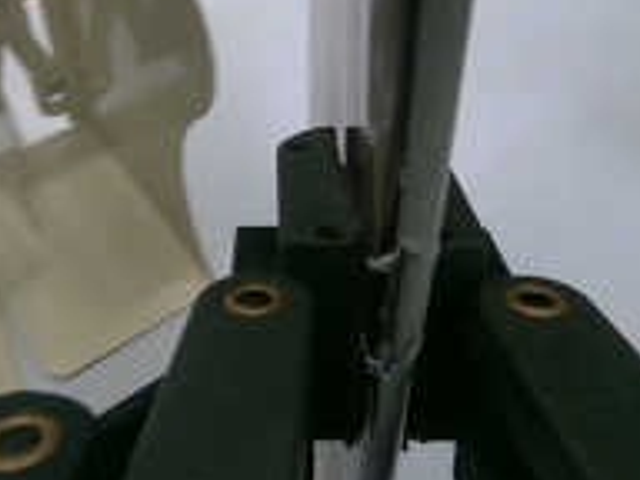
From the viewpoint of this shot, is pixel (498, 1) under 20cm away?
Nope.

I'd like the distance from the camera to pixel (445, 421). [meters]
Close to 0.090m.

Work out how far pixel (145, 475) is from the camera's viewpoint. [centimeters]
5.5cm or so.

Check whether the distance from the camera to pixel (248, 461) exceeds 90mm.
Nope.

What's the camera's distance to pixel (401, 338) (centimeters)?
It's about 7.8cm away.

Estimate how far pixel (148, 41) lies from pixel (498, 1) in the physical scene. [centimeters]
My estimate is 31.4cm.

